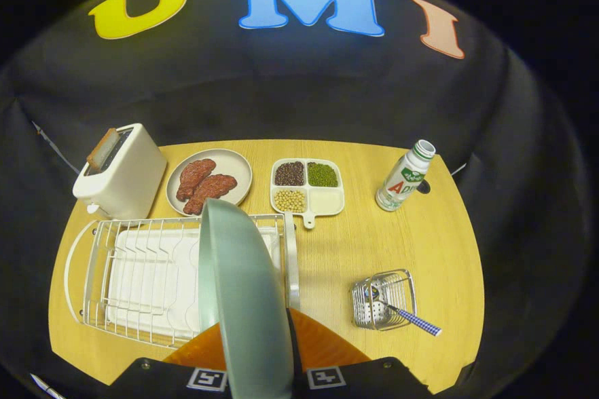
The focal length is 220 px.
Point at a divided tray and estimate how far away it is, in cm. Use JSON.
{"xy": [305, 186], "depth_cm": 46.6}
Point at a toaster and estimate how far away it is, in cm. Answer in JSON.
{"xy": [122, 170], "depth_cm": 34.4}
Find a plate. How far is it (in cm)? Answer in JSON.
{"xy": [242, 305], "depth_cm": 7.9}
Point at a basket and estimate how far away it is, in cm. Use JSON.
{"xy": [383, 298], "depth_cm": 33.8}
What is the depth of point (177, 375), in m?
0.059
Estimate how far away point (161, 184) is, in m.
0.505
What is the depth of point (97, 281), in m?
0.379
